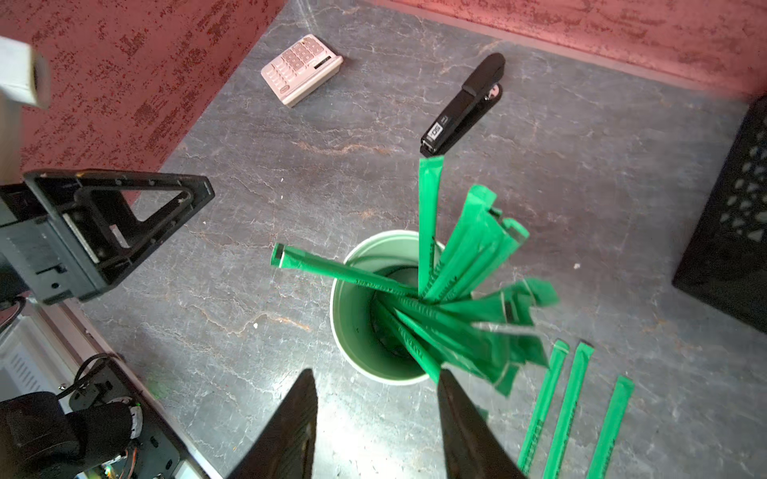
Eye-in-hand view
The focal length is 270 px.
L/R offset to the stapler from the tips? Approximately 112 millimetres to the right.
Which vertical way does the arm shift, in its camera's picture, to aim straight at the stapler? Go up.
